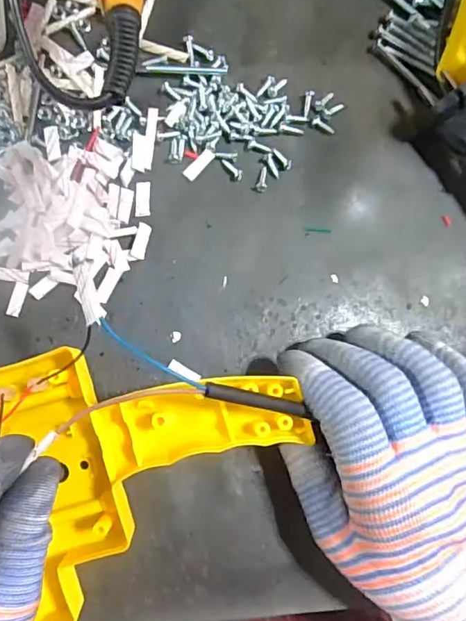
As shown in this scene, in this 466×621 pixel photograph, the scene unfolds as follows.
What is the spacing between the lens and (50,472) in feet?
0.57

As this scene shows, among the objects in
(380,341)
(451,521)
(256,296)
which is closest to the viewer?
(451,521)

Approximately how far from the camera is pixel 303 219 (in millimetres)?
279

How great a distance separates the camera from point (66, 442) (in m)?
0.23

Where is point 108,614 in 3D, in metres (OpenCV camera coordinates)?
(-0.064, 0.158, 0.231)

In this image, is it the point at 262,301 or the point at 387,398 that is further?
the point at 262,301

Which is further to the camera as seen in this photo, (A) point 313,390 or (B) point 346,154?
(B) point 346,154

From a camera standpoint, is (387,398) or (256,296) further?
(256,296)

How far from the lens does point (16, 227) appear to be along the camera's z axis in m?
0.25

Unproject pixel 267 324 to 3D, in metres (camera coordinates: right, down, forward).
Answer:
(0.018, 0.009, 0.268)

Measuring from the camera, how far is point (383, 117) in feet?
0.97

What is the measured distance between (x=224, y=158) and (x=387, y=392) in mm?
150

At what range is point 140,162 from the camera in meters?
0.27

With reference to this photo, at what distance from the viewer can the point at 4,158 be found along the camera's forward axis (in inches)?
9.76

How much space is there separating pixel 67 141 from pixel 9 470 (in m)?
0.18

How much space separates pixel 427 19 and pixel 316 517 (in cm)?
28.0

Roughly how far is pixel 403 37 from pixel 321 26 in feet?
0.15

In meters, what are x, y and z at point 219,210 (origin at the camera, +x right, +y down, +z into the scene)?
(-0.008, -0.054, 0.272)

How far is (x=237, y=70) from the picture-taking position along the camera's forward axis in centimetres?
28.4

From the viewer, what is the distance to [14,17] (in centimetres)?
26.8

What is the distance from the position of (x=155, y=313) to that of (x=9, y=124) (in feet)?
0.41

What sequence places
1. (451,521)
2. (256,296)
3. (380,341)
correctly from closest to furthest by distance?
(451,521), (380,341), (256,296)
